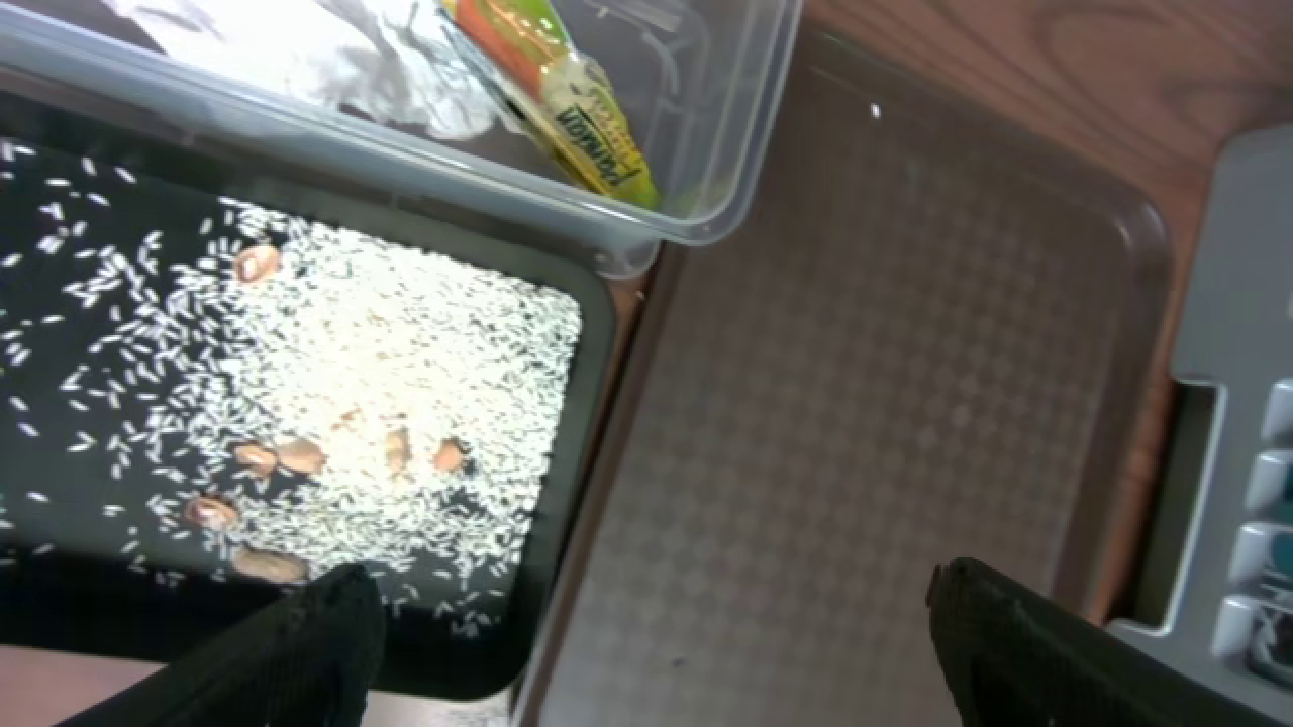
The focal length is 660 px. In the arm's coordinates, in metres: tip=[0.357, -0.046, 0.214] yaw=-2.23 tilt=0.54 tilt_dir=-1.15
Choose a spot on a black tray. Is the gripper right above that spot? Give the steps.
Black tray: at (77, 604)
Going straight down, the gripper lands at: (522, 442)
Error right in the image ~ -0.175 m
Error up in the image ~ -0.062 m
Image right, in the arm's axes = (cos(yaw), sin(yaw)) = (cos(-2.23), sin(-2.23)) = (-0.612, -0.790)
Image up, in the arm's axes = (-sin(yaw), cos(yaw)) = (0.790, -0.612)
Move = error right * image right + error up * image up = -0.175 * (-0.612, -0.790) + (-0.062) * (0.790, -0.612) = (0.058, 0.176) m
Goal = tip + move = (0.357, -0.046) + (0.058, 0.176) = (0.415, 0.130) m
Distance to move = sqrt(0.058**2 + 0.176**2) = 0.185 m
Lined up (within 0.02 m)? 0.185 >= 0.02, so no
